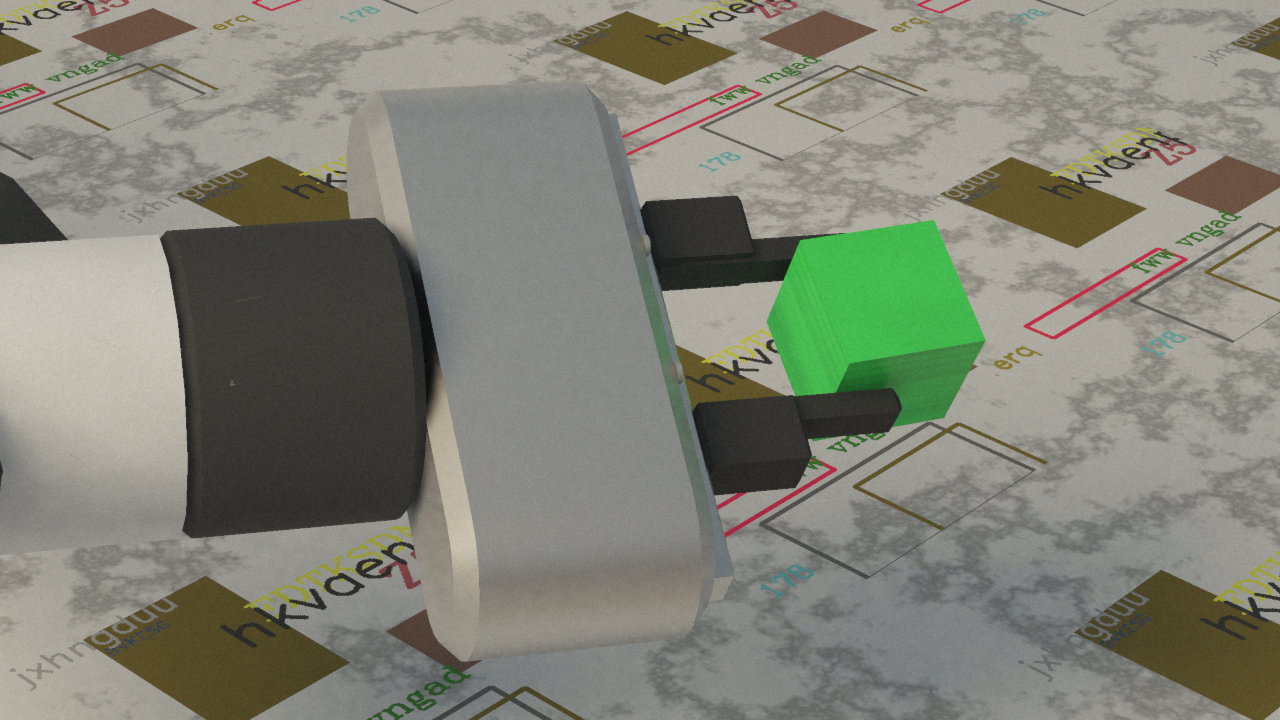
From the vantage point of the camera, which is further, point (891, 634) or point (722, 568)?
point (891, 634)

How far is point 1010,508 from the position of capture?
2.858ft

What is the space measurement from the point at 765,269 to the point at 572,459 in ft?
0.29

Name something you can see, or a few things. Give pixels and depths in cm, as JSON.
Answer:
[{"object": "block", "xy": [877, 319], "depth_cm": 65.0}]

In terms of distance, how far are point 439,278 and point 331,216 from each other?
1.343 ft

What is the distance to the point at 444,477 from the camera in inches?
23.75

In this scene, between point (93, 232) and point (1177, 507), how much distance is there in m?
0.39

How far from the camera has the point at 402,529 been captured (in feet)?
2.80

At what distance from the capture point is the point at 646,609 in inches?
23.93

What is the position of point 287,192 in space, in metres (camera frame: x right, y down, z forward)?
(-0.128, -0.061, 1.045)

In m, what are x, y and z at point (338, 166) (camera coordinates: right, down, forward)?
(-0.111, -0.071, 1.064)

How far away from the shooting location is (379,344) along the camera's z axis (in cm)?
60.3

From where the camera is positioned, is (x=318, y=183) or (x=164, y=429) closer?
(x=164, y=429)

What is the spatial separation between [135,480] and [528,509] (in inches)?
3.20

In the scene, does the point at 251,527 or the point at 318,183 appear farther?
the point at 318,183

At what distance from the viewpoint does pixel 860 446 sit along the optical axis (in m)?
0.90

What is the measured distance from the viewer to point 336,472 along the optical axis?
1.993 ft

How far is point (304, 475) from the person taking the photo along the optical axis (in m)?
0.61
